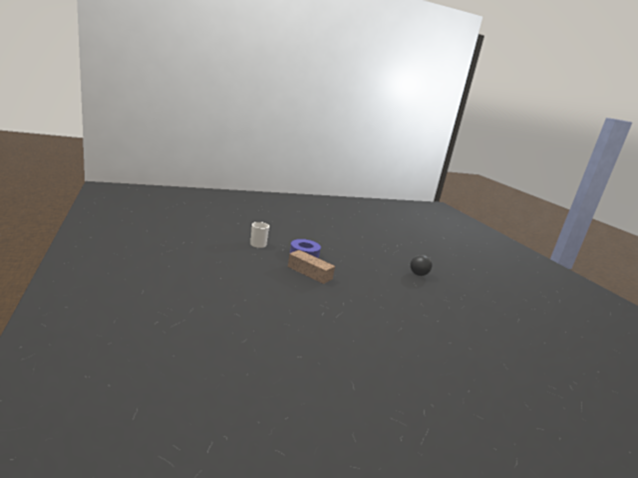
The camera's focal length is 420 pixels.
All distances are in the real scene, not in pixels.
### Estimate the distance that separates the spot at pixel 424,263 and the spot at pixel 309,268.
around 23.2 cm

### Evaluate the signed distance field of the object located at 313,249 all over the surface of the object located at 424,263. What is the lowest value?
around 18.3 cm

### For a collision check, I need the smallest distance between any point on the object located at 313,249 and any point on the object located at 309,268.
around 2.3 cm

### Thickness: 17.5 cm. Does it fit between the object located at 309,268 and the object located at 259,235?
nope

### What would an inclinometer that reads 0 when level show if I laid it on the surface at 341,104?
around 90°

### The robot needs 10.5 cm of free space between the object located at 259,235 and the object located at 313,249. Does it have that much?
nope

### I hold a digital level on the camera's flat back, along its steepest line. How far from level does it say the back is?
around 69°

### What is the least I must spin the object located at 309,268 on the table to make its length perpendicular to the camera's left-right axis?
around 57°

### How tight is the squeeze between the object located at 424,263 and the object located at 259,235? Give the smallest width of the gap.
around 29.4 cm

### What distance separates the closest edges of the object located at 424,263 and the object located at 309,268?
around 17.4 cm

